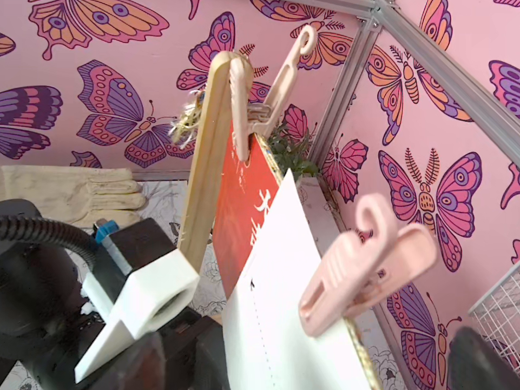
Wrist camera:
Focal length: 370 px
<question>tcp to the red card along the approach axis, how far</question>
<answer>Around 12.0 cm</answer>
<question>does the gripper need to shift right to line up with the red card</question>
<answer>Nope</answer>
